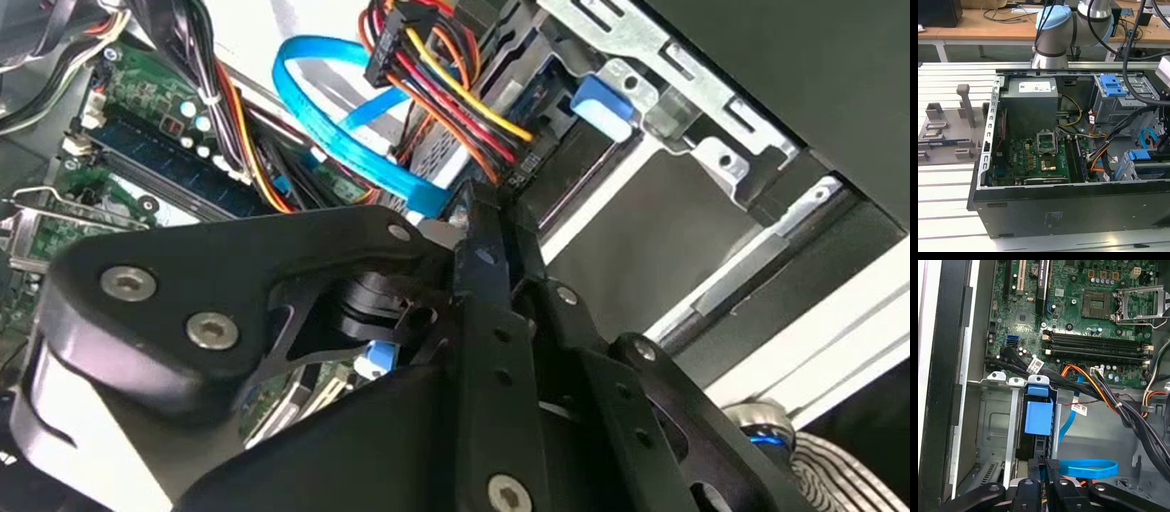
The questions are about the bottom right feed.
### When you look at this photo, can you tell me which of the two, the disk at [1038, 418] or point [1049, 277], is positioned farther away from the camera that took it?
point [1049, 277]

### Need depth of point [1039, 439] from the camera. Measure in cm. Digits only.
17.2

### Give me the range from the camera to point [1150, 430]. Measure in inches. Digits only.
9.4

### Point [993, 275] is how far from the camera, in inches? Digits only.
12.2

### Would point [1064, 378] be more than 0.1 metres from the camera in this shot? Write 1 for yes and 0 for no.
1

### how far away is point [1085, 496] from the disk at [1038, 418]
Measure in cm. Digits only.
7.4

